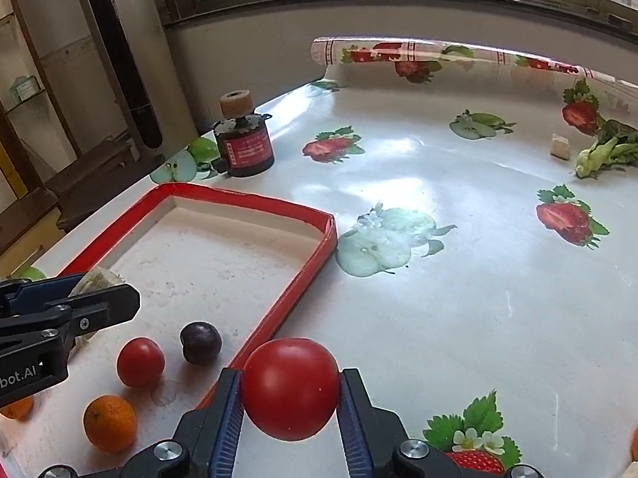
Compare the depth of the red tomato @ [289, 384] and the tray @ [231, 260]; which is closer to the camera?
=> the red tomato
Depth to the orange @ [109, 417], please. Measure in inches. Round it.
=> about 8 in
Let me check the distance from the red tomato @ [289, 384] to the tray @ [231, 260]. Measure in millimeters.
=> about 211 mm
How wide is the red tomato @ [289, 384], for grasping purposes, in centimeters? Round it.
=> about 3 cm
